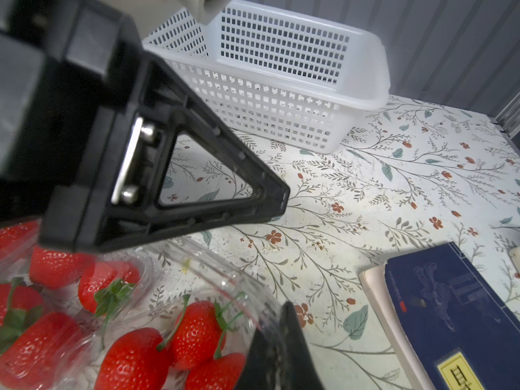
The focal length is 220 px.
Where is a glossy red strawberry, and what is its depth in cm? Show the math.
Pixel: (25, 367)
Edges: (21, 335), (55, 370)
Size in pixels = √((55 - 21)² + (370 - 335)²) = 49 px
Actual size ≈ 2.9 cm
Depth = focal length × actual size / size in pixels = 220 × 2.9 / 49 = 13.0 cm
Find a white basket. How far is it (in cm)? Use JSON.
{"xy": [287, 92], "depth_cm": 24.4}
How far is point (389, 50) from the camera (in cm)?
46.6
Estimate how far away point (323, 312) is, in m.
0.204
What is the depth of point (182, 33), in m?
0.381
